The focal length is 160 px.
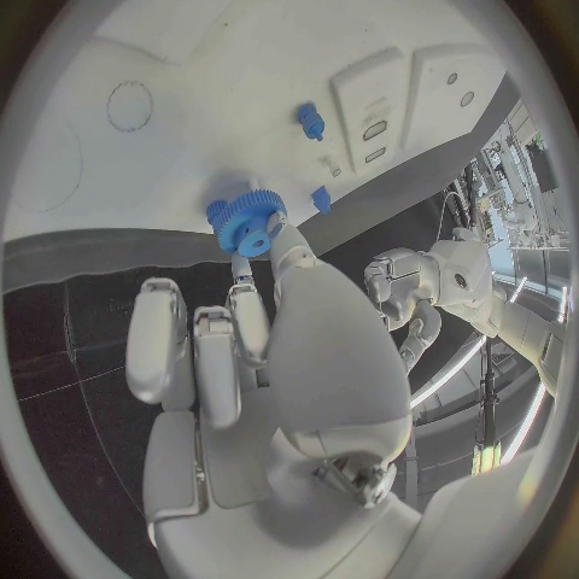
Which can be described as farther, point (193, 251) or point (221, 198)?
point (193, 251)

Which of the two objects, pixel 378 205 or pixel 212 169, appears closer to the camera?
pixel 212 169

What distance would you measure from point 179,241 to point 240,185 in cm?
9.7

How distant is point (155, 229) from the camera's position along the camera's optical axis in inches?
4.83

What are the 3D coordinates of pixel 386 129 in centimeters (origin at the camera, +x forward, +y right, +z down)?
(10.3, 9.3, -11.6)

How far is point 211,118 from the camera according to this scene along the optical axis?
0.217ft

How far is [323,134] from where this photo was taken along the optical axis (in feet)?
0.349

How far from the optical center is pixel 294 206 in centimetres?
20.8

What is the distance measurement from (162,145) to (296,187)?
0.135 m

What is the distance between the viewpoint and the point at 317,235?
37.9 cm

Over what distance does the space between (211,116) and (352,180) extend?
0.186 metres

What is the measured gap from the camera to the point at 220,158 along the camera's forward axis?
0.094m

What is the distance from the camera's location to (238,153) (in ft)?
0.322

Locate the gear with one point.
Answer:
[247, 224]

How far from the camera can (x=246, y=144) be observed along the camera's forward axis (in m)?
0.094

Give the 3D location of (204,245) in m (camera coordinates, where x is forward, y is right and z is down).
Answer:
(0.207, -0.110, -0.048)

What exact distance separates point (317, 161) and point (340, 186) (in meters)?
0.075

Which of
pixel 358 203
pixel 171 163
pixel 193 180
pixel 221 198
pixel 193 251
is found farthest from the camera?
pixel 358 203
